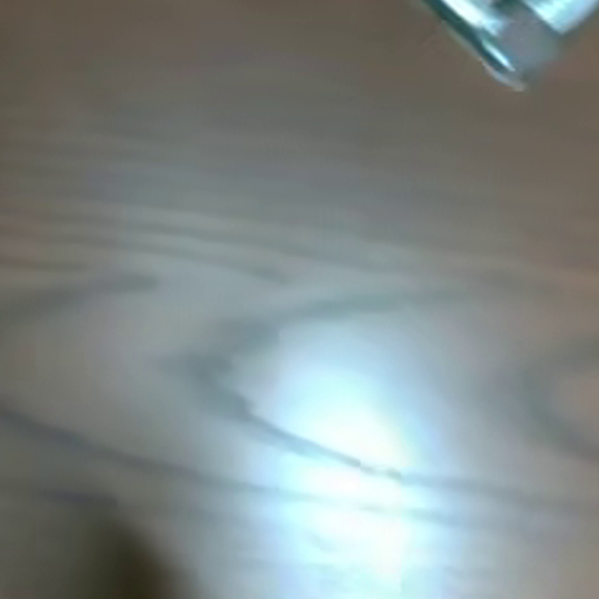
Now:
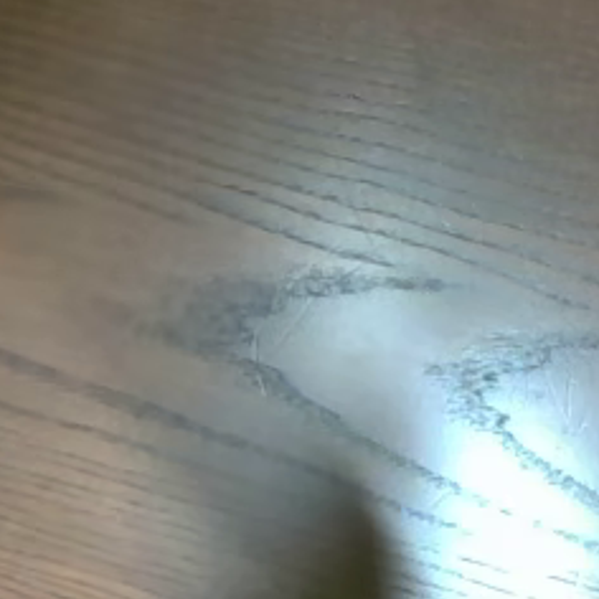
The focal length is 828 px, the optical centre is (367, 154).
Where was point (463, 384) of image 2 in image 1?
[196, 378]
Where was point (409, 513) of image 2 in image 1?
[164, 515]
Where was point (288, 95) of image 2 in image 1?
out of view
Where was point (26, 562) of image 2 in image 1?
out of view
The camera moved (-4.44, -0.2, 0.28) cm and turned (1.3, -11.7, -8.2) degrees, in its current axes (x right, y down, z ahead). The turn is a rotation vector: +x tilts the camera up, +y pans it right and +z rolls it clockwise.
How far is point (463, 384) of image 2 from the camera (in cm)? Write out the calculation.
Same point in image 1: (196, 378)
Lens distortion: small
Without the rotation = (196, 378) rotated by (-1.3, 11.7, 8.2) degrees = (336, 378)
Shift in x = 336 − 463 = -127 px
Pixels from centre = 336 − 367 = -31 px
Depth = (focal length × move right − pixels from centre × move ahead) ÷ shift = (828 × (-4.44) − (-31) × 0.28) ÷ (-127) = (-3676.32 − (-8.68)) ÷ (-127) = -3667.64 ÷ (-127) = 28.9 cm
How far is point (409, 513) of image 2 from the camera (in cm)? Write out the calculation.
Same point in image 1: (164, 515)
Lens distortion: small
Without the rotation = (164, 515) rotated by (-1.3, 11.7, 8.2) degrees = (286, 505)
Shift in x = 286 − 409 = -123 px
Pixels from centre = 286 − 367 = -81 px
Depth = (focal length × move right − pixels from centre × move ahead) ÷ shift = (828 × (-4.44) − (-81) × 0.28) ÷ (-123) = (-3676.32 − (-22.68)) ÷ (-123) = -3653.64 ÷ (-123) = 29.7 cm
